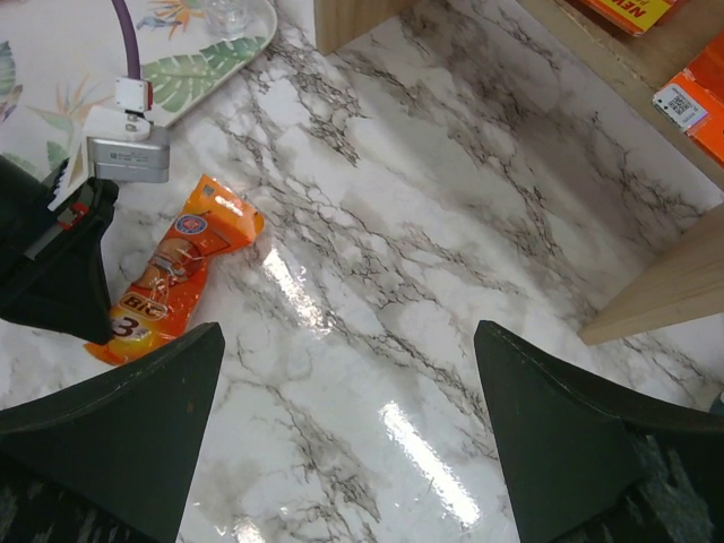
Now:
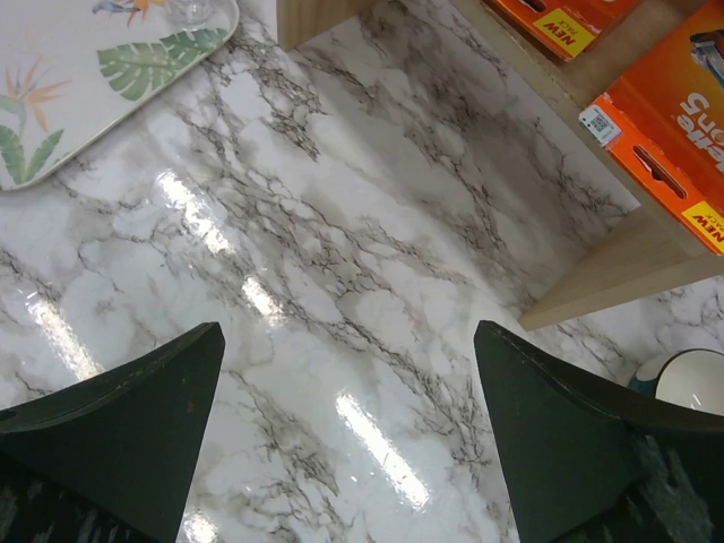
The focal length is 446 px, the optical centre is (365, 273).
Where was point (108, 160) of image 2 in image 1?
hidden
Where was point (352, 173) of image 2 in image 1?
[393, 178]
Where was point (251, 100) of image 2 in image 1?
[289, 106]
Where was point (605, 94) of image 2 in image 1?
[686, 70]
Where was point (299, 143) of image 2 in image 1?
[338, 148]
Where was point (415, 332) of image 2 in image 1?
[463, 346]
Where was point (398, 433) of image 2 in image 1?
[445, 456]
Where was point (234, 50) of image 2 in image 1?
[272, 57]
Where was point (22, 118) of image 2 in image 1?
[69, 133]
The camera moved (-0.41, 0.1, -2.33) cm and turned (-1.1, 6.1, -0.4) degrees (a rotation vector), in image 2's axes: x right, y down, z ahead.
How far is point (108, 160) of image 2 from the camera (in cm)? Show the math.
Match in image 1: hidden, so can't triangulate
Estimated depth ≈ 41.3 cm
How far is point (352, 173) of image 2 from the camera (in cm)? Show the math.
Match in image 1: (393, 178)
Lens distortion: small
Without the rotation = (393, 178) rotated by (1.1, -6.1, 0.4) degrees = (346, 169)
Shift in x = 346 - 352 = -6 px, too small to triangulate
Estimated depth ≈ 45.0 cm
